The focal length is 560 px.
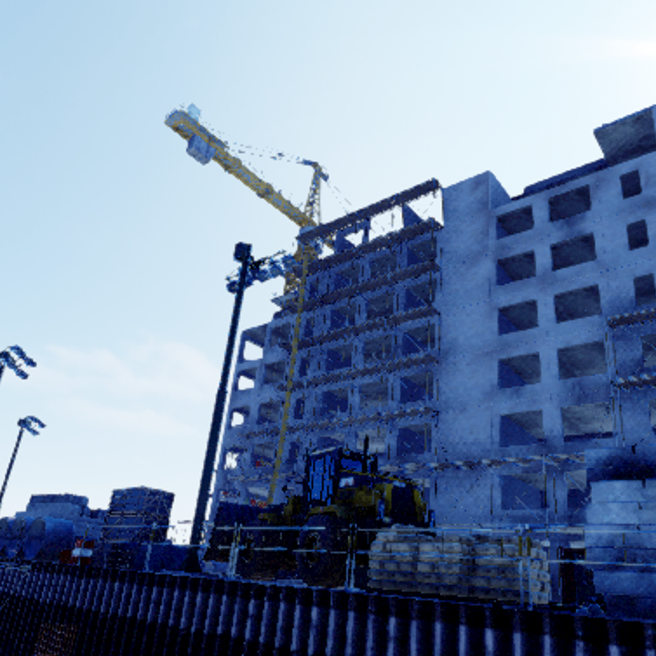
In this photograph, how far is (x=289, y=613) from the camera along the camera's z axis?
480 inches

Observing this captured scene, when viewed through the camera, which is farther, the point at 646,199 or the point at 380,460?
the point at 380,460

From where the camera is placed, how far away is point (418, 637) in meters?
10.0

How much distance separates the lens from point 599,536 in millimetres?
9363

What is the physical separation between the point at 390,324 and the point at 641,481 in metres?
36.2

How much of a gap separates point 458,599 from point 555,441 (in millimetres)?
25332

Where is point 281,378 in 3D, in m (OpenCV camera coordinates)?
(-4.95, 5.51, 59.25)

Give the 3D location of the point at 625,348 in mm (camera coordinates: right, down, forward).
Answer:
(17881, 1317, 32962)

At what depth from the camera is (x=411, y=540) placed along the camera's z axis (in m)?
12.3

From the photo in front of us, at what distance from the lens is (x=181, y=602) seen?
14.6 meters

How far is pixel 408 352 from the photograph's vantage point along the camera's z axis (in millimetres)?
45529

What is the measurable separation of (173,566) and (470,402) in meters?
24.9

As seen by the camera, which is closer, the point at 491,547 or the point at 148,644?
the point at 491,547

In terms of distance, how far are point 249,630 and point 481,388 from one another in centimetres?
2856

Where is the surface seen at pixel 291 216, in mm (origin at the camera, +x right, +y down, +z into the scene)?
(-4954, -15168, 78197)

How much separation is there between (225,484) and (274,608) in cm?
4062

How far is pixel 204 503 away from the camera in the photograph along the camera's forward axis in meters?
16.7

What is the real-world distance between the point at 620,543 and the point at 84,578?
52.9 feet

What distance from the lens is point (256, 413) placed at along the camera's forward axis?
172 ft

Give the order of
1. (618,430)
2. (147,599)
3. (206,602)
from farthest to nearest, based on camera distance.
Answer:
1. (618,430)
2. (147,599)
3. (206,602)

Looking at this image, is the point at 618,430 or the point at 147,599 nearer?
the point at 147,599

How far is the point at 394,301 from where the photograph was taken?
46.8 metres

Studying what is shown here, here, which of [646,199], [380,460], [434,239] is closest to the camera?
[646,199]
